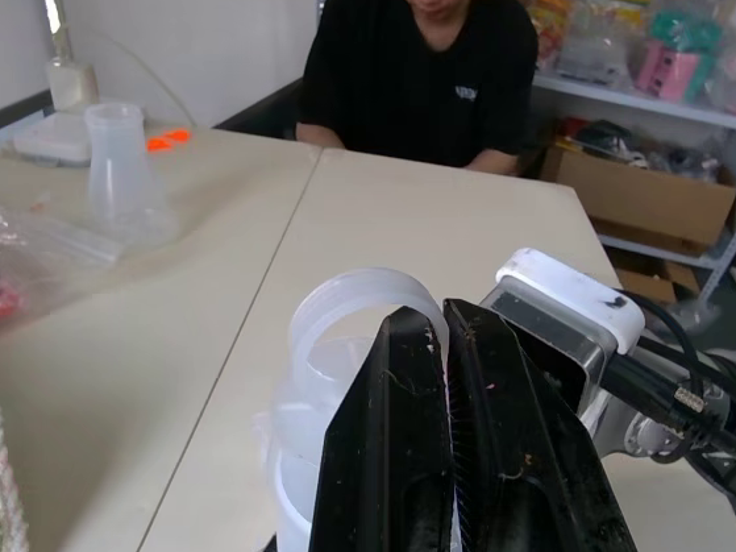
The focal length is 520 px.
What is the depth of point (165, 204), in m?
0.55
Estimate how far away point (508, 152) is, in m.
1.12
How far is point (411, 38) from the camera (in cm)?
98.1
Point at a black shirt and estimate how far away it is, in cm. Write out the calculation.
Pixel: (441, 100)
Endpoints: (312, 48), (531, 80)
Size in the image = √((531 - 312)² + (80 - 48)²) = 221 px
Actual size ≈ 44.3 cm
Distance from the camera = focal length × actual size / size in the image = 520 × 44.3 / 221 = 104.2 cm
